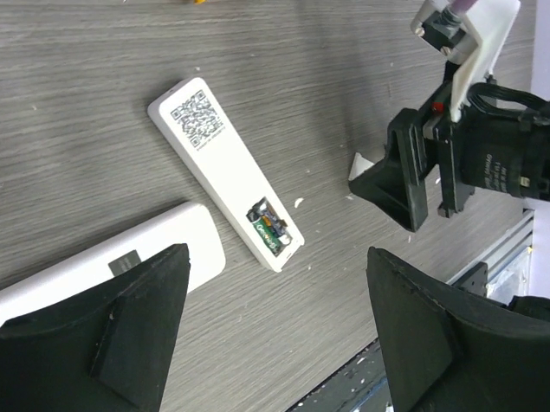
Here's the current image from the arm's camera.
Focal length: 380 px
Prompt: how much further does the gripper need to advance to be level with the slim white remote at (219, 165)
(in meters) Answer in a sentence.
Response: Along the tool axis, the slim white remote at (219, 165) sits beyond the tool tip by 0.091 m.

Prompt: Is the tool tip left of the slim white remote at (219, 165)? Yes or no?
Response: no

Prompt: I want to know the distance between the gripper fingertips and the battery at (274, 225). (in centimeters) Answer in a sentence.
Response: The gap between the jaw tips and the battery at (274, 225) is about 12.8 cm.

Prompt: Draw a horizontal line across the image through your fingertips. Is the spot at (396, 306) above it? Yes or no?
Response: No.

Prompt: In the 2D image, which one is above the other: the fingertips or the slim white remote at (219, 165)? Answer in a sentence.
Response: The slim white remote at (219, 165) appears above the fingertips in the 2D image.

